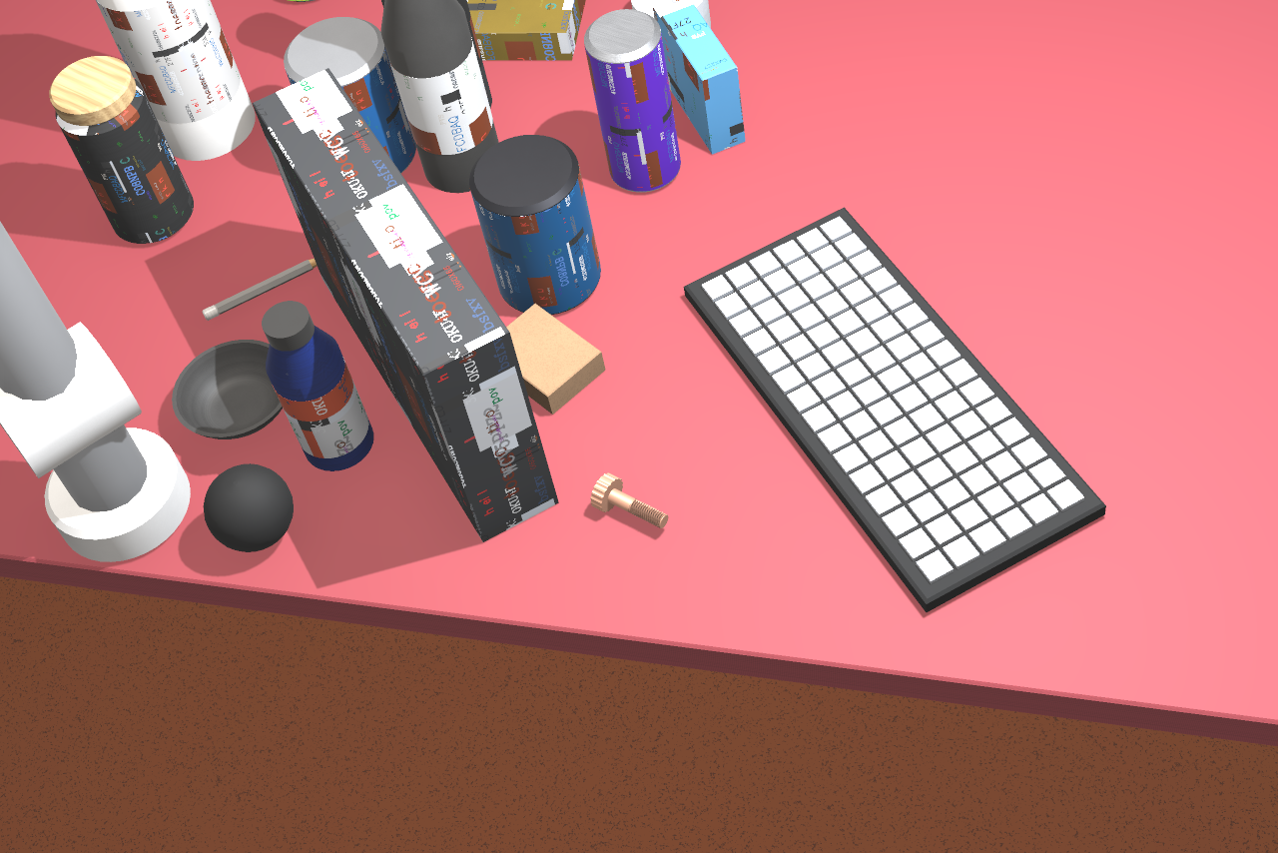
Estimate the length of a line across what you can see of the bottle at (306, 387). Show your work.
Actual size ≈ 4.7 cm
Opposite edges: (280, 400), (347, 370)
Size in pixels = sqrt((347 - 280)^2 + (400 - 370)^2) = 73 px
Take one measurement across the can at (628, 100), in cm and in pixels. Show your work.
Actual size ≈ 5.1 cm
Opposite edges: (597, 106), (670, 94)
Size in pixels = sqrt((670 - 597)^2 + (106 - 94)^2) = 74 px
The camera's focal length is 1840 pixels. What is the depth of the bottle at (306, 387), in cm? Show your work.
Distance = focal length * actual size / size in pixels = 1840 * 4.7 / 73 = 118.5 cm
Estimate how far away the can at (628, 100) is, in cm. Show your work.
Distance = focal length * actual size / size in pixels = 1840 * 5.1 / 74 = 126.8 cm
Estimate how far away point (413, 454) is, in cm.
122.7
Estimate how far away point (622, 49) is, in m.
1.240
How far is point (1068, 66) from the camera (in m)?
1.365
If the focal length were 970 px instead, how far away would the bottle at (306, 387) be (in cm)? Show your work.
Distance = focal length * actual size / size in pixels = 970 * 4.7 / 73 = 62.5 cm
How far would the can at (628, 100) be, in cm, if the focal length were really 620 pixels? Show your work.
Distance = focal length * actual size / size in pixels = 620 * 5.1 / 74 = 42.7 cm
